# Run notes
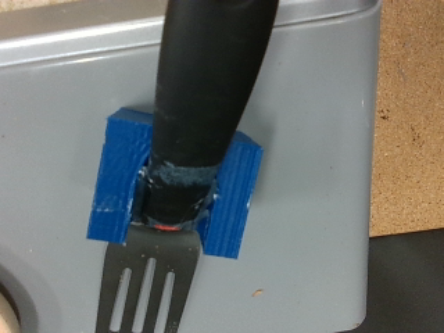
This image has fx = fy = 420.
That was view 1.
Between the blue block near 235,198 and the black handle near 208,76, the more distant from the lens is the blue block.
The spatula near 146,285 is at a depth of 20.8 cm.
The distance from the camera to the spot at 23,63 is 15.6 cm.
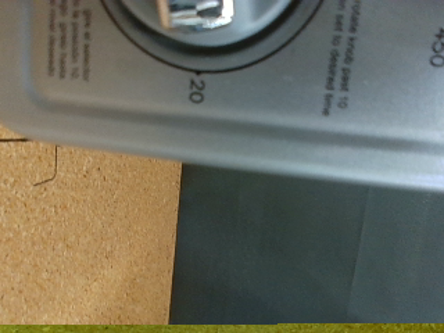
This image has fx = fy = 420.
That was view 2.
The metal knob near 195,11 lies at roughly 5.5 cm from the camera.
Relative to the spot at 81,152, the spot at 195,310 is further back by 22.4 cm.
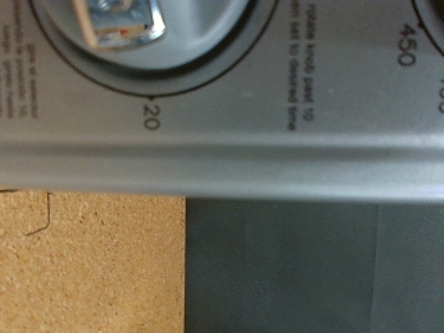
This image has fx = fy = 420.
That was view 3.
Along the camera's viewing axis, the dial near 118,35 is 5.1 cm out.
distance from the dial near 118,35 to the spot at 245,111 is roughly 2.5 cm
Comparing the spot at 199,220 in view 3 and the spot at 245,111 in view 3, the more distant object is the spot at 199,220 in view 3.
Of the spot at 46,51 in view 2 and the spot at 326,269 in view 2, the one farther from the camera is the spot at 326,269 in view 2.
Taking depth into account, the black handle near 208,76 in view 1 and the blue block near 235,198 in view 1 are 5.1 cm apart.
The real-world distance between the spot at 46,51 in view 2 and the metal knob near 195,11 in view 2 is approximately 3.8 cm.
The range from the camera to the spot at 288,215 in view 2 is 43.6 cm.
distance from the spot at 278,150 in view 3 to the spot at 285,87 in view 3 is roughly 1.0 cm
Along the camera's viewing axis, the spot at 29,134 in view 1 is 16.8 cm out.
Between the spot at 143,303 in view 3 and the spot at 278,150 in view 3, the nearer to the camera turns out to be the spot at 278,150 in view 3.
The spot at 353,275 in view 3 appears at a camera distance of 41.2 cm.
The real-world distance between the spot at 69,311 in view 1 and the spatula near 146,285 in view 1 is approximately 4.3 cm.
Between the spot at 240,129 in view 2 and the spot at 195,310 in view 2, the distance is 44.1 cm.
